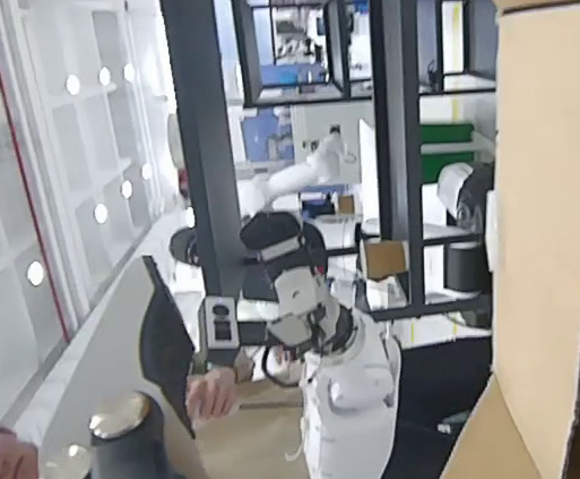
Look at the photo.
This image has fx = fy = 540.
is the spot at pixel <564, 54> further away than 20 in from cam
no

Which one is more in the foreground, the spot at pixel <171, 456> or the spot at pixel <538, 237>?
the spot at pixel <171, 456>

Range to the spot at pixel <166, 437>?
3.5 in

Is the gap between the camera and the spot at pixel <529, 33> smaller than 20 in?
yes

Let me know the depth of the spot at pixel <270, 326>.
22.3 in

